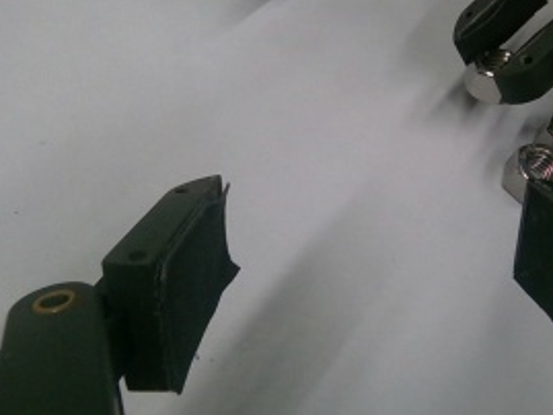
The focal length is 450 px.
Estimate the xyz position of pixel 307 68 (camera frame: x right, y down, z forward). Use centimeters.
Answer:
(1.3, -5.9, 18.8)

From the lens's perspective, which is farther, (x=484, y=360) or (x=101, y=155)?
(x=101, y=155)

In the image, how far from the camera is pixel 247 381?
0.429 ft

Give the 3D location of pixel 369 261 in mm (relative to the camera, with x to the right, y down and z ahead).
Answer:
(31, 18, 148)

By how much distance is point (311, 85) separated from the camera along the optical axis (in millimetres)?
184

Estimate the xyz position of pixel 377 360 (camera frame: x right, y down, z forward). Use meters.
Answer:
(0.031, 0.047, 0.134)

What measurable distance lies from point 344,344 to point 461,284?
4.6 centimetres

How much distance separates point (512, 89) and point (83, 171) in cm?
15.4

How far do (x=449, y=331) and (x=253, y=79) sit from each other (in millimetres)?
121

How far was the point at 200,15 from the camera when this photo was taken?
20.0 centimetres

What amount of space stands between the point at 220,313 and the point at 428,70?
0.135 metres

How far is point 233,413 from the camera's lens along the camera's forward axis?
0.415 ft

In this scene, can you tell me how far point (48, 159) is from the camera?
0.164 metres

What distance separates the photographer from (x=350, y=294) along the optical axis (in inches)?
5.62

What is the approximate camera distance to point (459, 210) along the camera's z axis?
0.158m

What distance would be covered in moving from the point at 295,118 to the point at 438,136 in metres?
0.058

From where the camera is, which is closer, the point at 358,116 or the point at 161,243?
the point at 161,243

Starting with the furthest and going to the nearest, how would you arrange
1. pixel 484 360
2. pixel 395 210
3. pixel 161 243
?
pixel 395 210 > pixel 484 360 > pixel 161 243

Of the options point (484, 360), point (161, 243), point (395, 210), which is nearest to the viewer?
point (161, 243)

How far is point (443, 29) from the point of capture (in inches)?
7.98

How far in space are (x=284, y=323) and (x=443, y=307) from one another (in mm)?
52

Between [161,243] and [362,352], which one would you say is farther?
[362,352]

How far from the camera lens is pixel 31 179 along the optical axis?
16.0 cm
